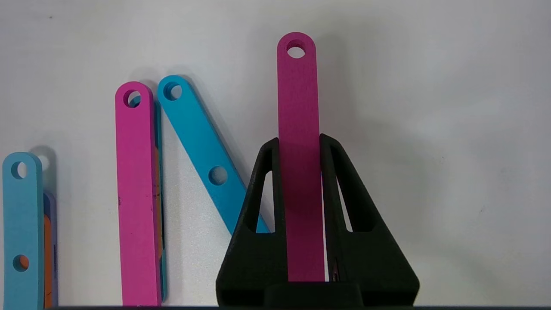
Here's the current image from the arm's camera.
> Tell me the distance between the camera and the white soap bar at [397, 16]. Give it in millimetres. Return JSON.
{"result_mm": null}
> Where along the depth axis is the pink bar at [298, 129], counting from the camera in millimetres? Return JSON.
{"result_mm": 129}
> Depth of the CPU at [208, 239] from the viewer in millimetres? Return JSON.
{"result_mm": null}
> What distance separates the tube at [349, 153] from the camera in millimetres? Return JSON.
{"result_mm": null}
